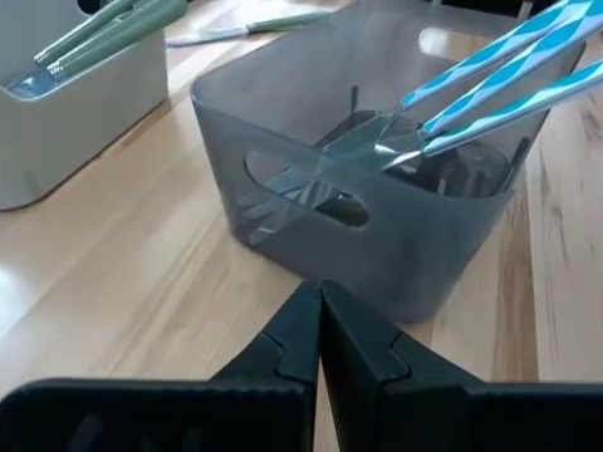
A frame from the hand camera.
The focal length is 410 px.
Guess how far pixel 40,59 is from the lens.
0.271m
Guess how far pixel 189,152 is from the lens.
0.284m
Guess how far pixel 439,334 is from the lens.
0.185m
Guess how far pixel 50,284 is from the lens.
0.198m
